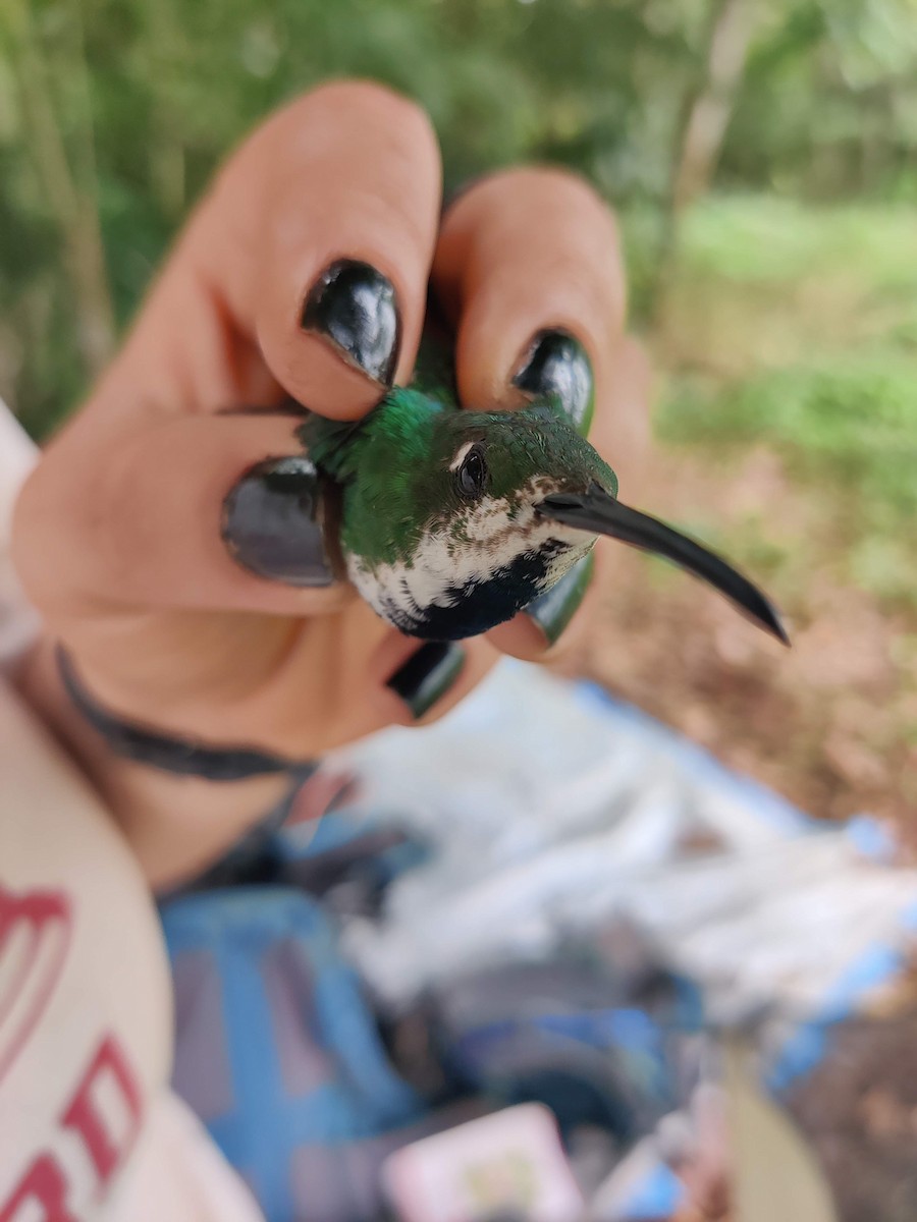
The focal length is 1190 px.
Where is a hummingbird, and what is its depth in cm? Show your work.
Location: (482, 511)
Edge pixels: (310, 456), (775, 610)
Size in pixels = √((775 − 310)² + (610 − 456)²) = 490 px
Actual size ≈ 4.0 cm
Distance = focal length × actual size ÷ size in pixels = 1190 × 4.0 ÷ 490 = 9.7 cm
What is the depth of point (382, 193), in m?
0.113
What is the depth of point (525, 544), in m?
0.093
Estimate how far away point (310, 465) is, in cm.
10.8
